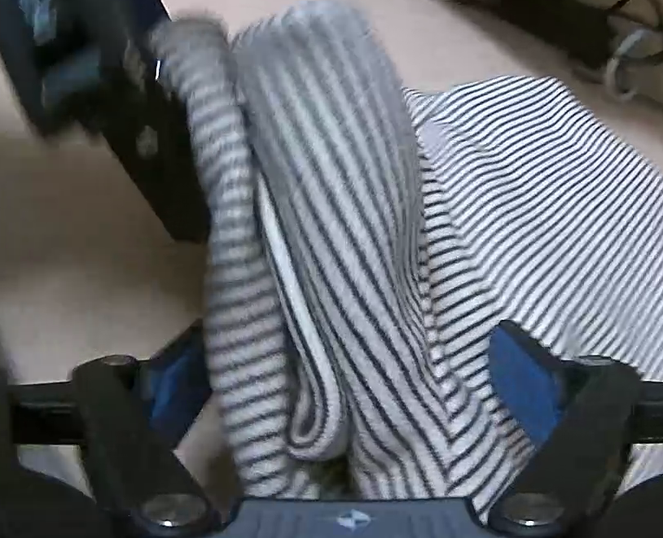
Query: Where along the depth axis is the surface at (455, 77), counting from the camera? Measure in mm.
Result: Approximately 391mm.
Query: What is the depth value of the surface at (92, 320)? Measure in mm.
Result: Approximately 191mm.
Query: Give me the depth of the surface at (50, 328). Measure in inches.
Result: Approximately 7.3in.
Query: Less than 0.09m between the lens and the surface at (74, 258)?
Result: No.
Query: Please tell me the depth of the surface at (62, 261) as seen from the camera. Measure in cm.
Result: Approximately 20.1cm.
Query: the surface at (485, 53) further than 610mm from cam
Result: No.
